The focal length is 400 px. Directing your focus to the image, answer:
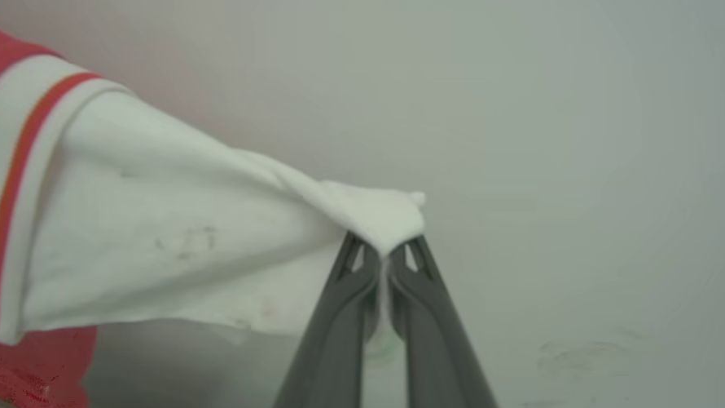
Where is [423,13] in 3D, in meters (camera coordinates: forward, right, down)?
(0.228, 0.036, -0.111)

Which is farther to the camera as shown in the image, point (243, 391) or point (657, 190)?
point (243, 391)

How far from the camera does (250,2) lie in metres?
0.231

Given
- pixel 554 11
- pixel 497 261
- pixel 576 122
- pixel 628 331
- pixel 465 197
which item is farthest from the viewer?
pixel 628 331

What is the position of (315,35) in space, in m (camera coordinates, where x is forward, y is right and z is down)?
(0.238, -0.028, -0.102)

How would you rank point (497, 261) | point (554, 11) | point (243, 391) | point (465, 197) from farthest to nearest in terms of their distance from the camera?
point (243, 391)
point (497, 261)
point (465, 197)
point (554, 11)

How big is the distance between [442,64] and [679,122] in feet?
0.550

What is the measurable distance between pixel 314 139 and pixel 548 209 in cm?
18.2

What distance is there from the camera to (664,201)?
0.940 ft

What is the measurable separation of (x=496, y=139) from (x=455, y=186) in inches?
1.76

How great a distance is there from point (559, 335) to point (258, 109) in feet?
1.093

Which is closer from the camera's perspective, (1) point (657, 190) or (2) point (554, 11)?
(2) point (554, 11)

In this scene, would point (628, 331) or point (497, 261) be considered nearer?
point (497, 261)

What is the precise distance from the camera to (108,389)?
433 mm

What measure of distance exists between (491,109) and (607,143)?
0.087 metres

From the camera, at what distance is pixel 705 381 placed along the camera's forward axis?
0.399 m

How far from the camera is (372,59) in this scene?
244 millimetres

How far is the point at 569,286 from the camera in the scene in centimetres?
33.6

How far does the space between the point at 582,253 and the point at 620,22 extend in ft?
0.578

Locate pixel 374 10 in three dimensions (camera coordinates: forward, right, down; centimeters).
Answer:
(22.9, 0.7, -11.3)

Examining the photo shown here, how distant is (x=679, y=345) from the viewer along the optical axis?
0.370 meters

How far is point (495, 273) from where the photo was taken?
33.2 centimetres

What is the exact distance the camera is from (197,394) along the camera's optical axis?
0.426m
